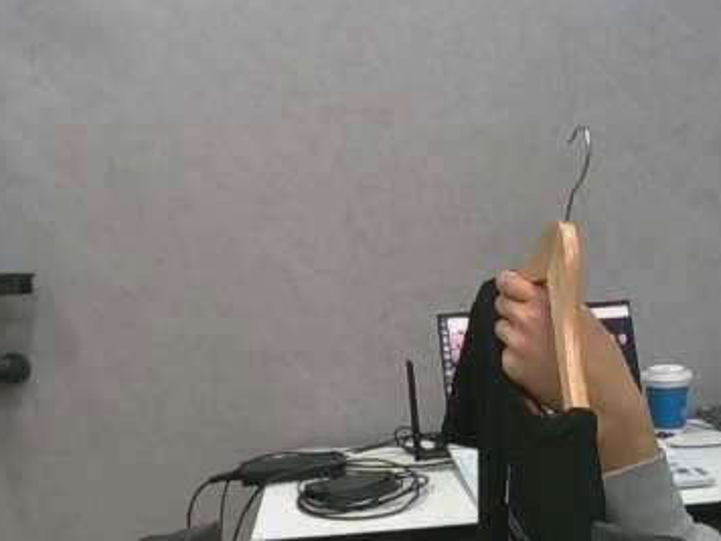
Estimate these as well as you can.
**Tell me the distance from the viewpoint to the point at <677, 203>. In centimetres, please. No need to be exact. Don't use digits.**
One hundred sixty-two centimetres

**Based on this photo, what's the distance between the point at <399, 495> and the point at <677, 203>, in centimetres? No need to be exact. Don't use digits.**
Eighty-eight centimetres

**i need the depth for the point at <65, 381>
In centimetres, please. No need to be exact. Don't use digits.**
One hundred fifty-eight centimetres

